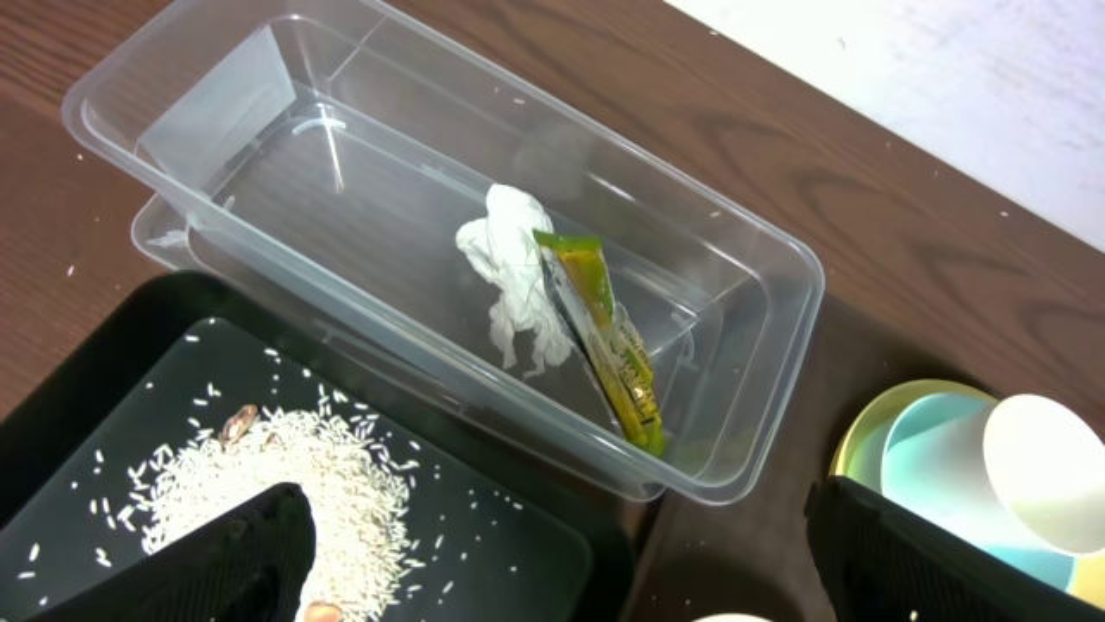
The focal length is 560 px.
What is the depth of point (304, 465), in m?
0.28
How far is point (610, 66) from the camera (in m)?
0.43
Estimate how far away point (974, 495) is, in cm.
26.6
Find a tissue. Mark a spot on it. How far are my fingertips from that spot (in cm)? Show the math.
Where the fingertips would meet: pixel (550, 511), depth ~ 9.5 cm
Tissue: pixel (496, 244), depth ~ 30.7 cm
Ahead = object depth - fingertip depth = 30.7 - 9.5 = 21.2 cm
Right of the fingertips ~ -3.2 cm
Down from the fingertips ~ -7.1 cm
Straight-line distance = sqrt(ahead**2 + right**2 + down**2) = sqrt(21.2**2 + (-3.2)**2 + (-7.1)**2) = 22.6 cm
